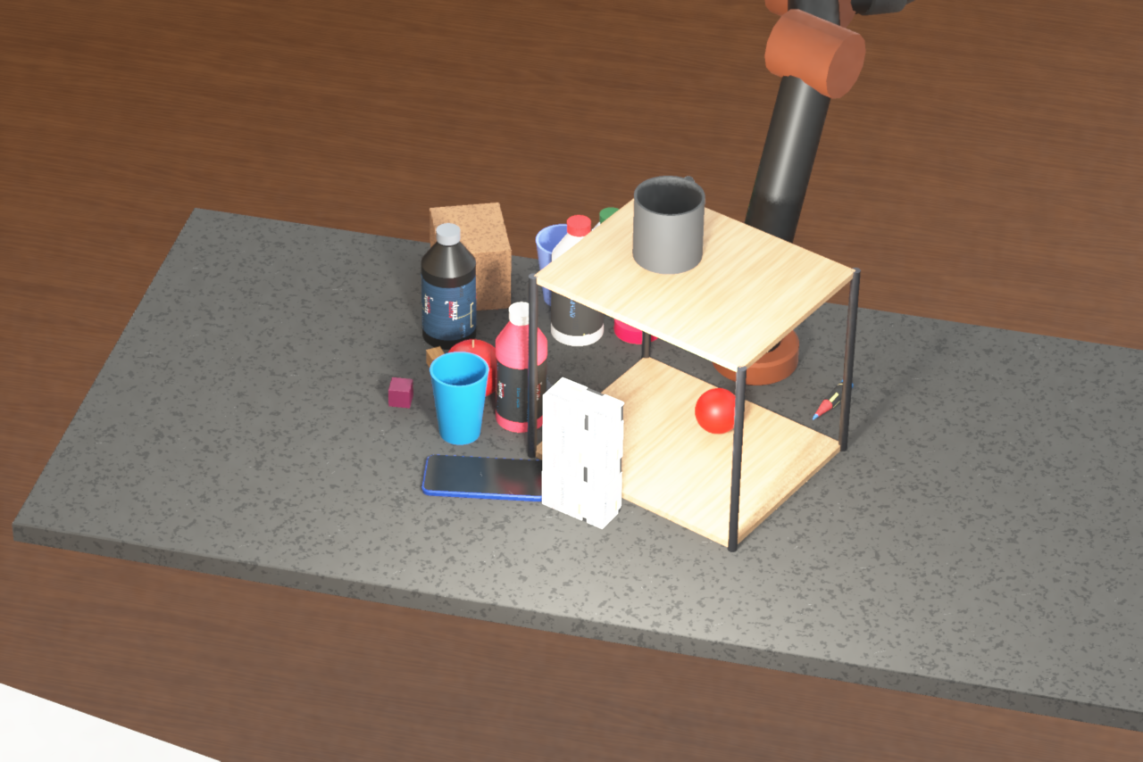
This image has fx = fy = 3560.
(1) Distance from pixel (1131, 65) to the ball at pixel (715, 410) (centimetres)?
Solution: About 255 centimeters, straight-line.
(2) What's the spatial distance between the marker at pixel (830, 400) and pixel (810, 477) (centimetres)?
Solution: roughly 14 centimeters
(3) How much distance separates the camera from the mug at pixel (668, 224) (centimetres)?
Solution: The mug at pixel (668, 224) sits about 416 centimeters away.
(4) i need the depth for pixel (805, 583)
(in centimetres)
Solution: 418 centimeters, roughly.
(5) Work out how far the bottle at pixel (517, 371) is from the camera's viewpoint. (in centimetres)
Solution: 434 centimeters or so.
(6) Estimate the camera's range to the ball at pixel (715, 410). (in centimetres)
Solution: I'd say 435 centimeters.
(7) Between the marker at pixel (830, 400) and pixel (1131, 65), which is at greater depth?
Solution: Pixel (1131, 65) is further.
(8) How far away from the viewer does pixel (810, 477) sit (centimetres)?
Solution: Somewhere near 433 centimeters.
